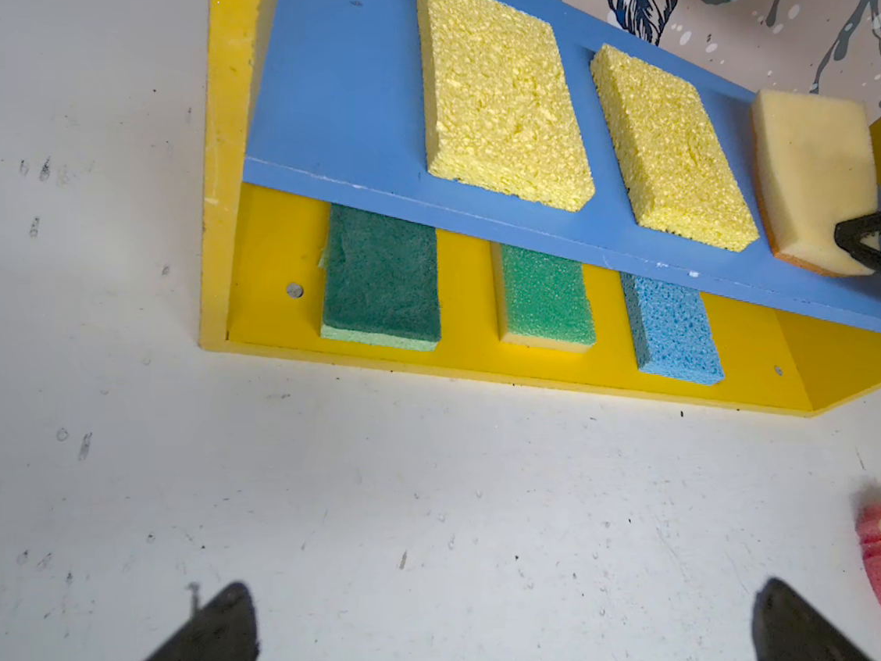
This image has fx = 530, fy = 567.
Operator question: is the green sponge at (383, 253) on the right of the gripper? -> no
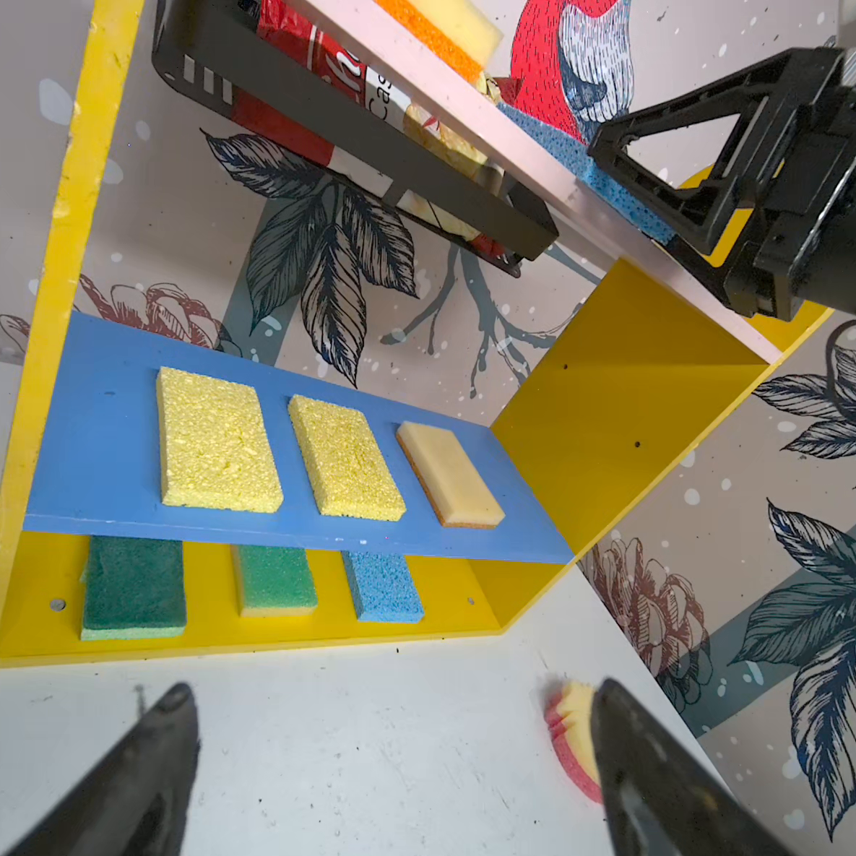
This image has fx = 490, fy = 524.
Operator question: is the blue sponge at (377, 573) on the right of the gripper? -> no
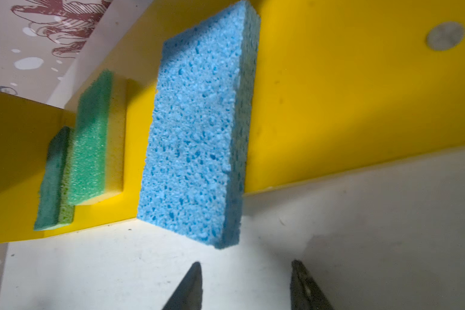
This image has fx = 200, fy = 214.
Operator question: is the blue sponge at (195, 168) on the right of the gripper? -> no
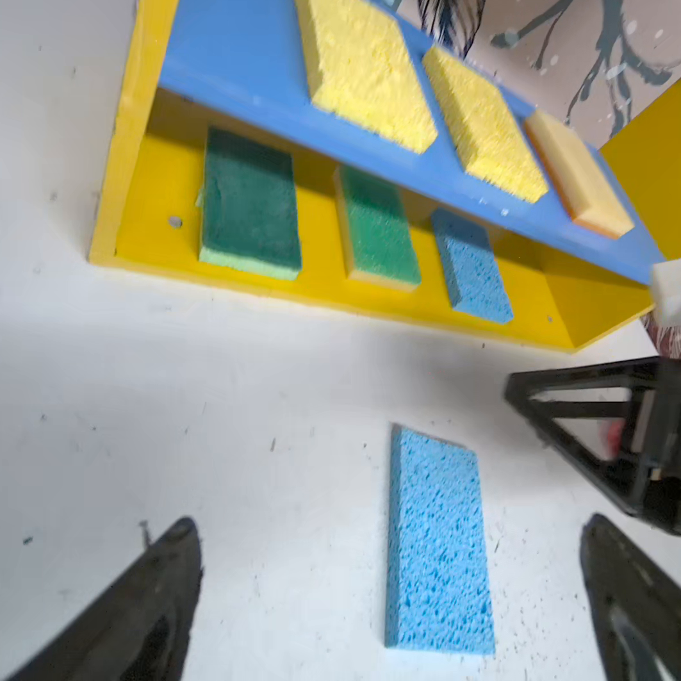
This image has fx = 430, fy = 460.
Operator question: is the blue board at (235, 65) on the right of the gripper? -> no
